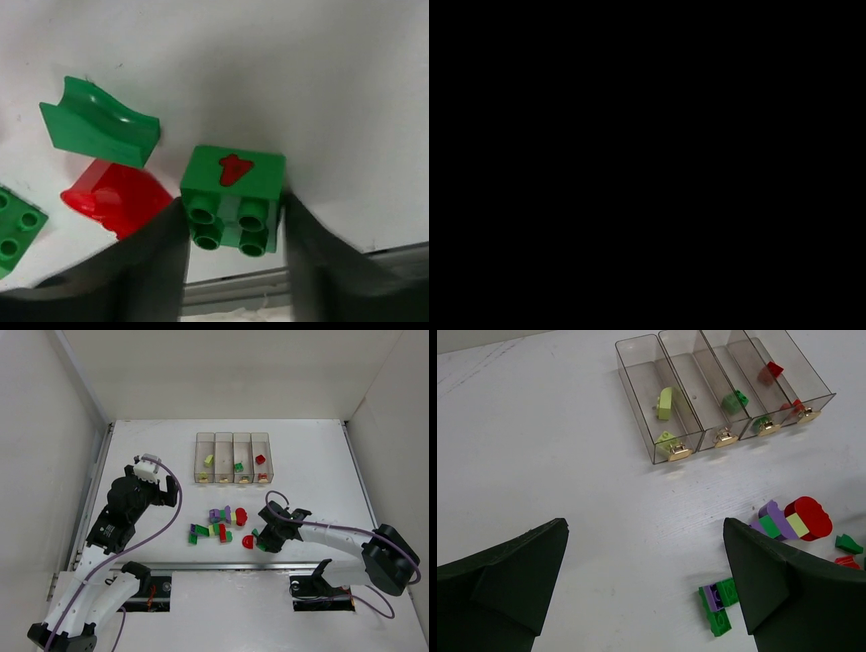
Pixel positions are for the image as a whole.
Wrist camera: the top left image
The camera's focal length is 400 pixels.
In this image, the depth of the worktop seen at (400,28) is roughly 9.0 centimetres.
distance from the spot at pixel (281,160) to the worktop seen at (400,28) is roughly 5.6 centimetres
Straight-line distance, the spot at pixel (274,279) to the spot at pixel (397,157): 10.3 centimetres.
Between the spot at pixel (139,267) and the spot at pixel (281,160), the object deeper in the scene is the spot at pixel (281,160).
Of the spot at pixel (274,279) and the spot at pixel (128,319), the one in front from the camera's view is the spot at pixel (128,319).
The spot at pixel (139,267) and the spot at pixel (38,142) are 10.4 centimetres apart.
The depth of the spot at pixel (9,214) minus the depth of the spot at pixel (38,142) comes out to 3.1 centimetres.
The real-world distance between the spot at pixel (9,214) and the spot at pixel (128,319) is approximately 15.0 centimetres.
